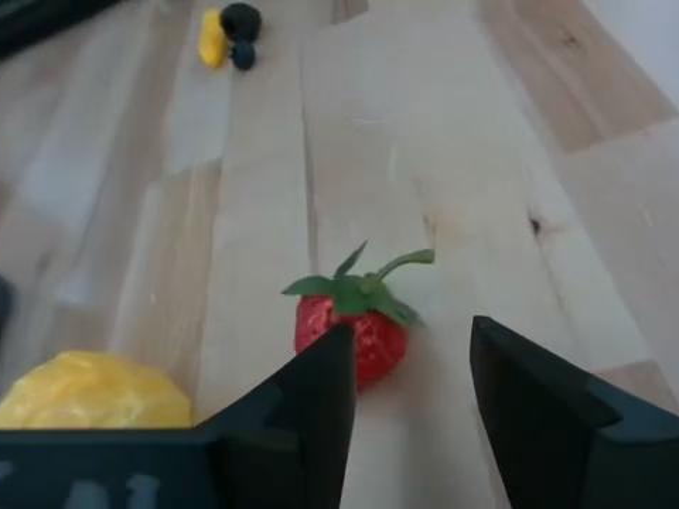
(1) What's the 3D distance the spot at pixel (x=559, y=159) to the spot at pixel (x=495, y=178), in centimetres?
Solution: Looks like 2.2 cm.
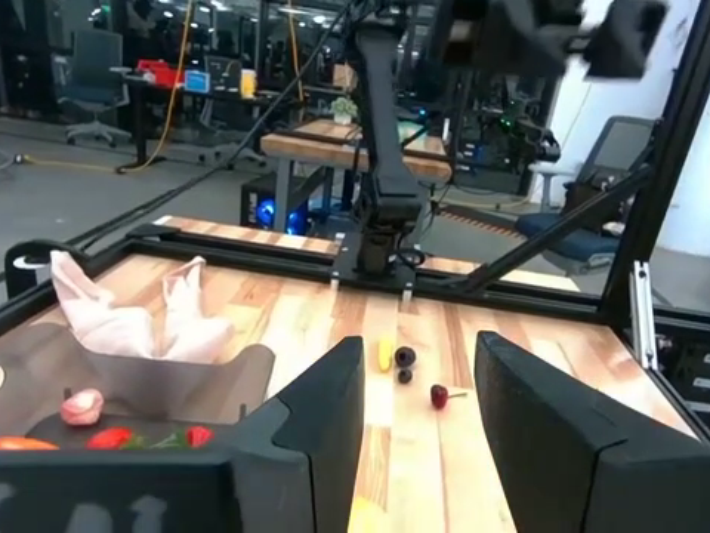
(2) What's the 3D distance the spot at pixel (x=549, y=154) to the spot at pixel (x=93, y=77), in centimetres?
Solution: Looks like 429.8 cm.
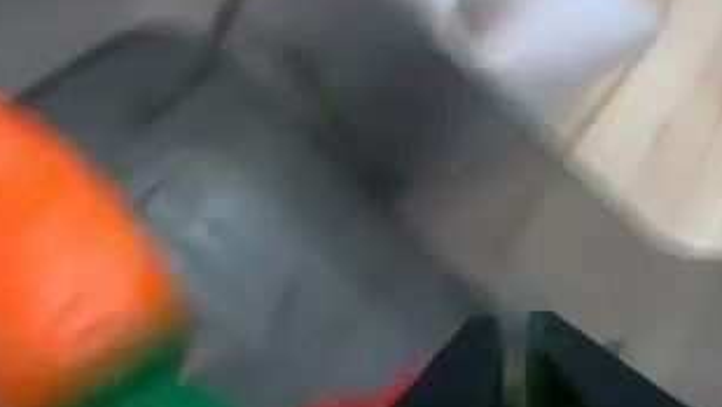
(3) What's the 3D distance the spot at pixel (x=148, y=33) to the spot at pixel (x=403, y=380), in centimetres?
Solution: Looks like 11.8 cm.
